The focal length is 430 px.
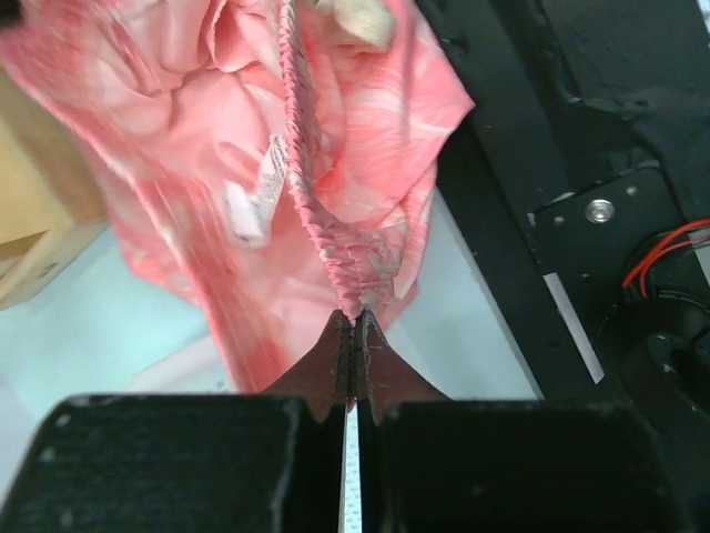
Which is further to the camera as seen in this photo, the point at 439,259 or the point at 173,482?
the point at 439,259

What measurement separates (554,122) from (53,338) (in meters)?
0.587

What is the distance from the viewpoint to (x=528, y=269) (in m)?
0.293

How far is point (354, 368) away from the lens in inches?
3.81

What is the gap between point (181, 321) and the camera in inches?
16.83

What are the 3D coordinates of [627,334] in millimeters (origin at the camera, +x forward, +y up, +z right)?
(227, -34, 142)

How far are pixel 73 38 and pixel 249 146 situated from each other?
0.327 ft

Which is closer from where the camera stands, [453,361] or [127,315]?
[453,361]

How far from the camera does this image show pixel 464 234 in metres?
0.296

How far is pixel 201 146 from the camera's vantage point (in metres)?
0.247

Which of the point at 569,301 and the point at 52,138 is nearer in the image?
the point at 569,301

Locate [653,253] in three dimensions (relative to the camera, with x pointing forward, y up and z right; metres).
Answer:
(0.249, 0.009, 0.171)

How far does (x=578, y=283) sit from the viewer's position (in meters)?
0.270

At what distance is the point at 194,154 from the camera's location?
246mm

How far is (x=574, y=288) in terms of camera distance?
27.2 cm

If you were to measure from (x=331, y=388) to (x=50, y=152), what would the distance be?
1.322 ft

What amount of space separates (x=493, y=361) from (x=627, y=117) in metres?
0.182
